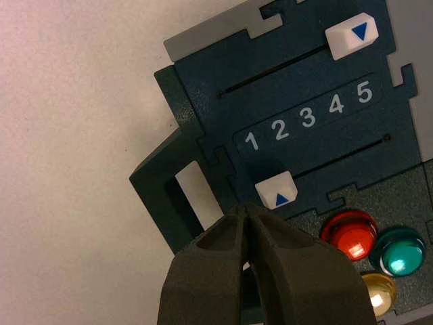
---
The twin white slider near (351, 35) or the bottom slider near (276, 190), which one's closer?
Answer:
The twin white slider.
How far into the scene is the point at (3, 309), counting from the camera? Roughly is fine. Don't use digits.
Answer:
Twenty-nine centimetres.
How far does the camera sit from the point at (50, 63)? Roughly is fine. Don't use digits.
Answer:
Twenty-two centimetres.
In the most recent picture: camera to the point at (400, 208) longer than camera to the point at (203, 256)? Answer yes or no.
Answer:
Yes.
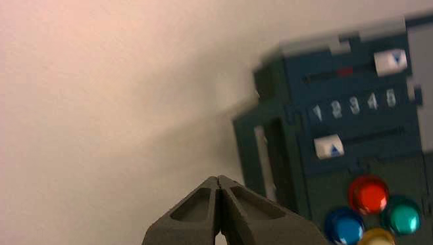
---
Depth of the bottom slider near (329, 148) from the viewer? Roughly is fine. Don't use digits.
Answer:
Twenty-four centimetres.
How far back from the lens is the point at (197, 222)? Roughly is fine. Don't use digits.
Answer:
Nine centimetres.
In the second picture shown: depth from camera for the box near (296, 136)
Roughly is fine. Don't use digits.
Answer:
Twenty-four centimetres.
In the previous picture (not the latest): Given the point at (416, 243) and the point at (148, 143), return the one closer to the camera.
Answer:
The point at (416, 243).
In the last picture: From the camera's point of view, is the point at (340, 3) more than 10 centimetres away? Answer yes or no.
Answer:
Yes.
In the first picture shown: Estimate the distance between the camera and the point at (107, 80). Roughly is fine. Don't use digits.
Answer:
Twenty-two centimetres.
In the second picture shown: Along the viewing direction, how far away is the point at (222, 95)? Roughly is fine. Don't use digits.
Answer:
Thirty-three centimetres.
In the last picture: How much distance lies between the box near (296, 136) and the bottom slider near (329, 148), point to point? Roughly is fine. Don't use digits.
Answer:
Three centimetres.
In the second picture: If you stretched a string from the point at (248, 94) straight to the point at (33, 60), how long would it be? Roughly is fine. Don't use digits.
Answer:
Twenty-five centimetres.
